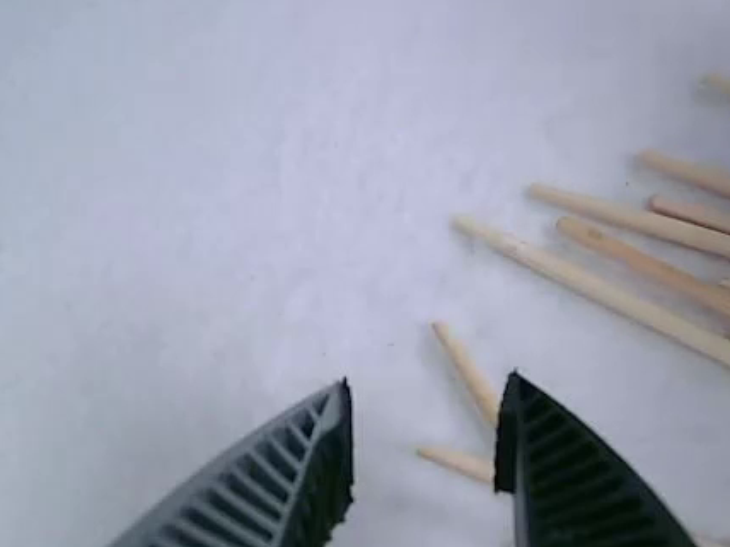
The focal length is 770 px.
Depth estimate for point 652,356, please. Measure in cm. It's 17.6 centimeters away.
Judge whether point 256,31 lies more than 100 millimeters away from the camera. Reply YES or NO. YES.
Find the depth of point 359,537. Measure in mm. I'd estimate 173 millimeters.
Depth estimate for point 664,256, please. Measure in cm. It's roughly 18.6 centimeters from the lens.
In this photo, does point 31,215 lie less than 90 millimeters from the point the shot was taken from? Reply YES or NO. NO.
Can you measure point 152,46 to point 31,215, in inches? About 2.6 inches.
